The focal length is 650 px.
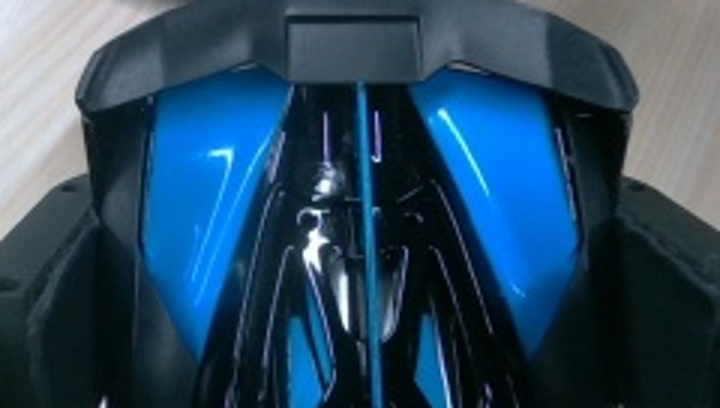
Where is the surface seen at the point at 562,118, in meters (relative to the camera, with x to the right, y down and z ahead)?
(0.023, -0.010, 0.079)

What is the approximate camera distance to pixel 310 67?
0.240 ft

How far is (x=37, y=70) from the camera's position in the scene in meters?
0.178

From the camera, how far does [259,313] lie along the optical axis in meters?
0.074

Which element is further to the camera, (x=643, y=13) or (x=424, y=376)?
(x=643, y=13)

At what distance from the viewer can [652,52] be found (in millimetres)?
215

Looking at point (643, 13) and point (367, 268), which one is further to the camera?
point (643, 13)

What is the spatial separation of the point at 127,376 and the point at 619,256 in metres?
0.059

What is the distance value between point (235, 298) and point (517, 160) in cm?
3.6

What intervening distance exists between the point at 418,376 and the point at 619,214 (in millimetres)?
30

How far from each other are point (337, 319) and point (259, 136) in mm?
23

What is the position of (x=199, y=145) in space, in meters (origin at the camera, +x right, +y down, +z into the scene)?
(-0.019, -0.007, 0.074)

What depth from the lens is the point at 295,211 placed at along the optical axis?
0.248 feet

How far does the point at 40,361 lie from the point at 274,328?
2.5cm

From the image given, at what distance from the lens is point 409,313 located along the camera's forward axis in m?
0.076

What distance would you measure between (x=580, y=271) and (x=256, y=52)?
45 millimetres

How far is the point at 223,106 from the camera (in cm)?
7.4

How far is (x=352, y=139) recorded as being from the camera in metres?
0.076

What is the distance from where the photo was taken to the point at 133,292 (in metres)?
0.073

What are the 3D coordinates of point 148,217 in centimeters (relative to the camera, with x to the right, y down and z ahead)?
(-2.5, 0.2, 7.3)
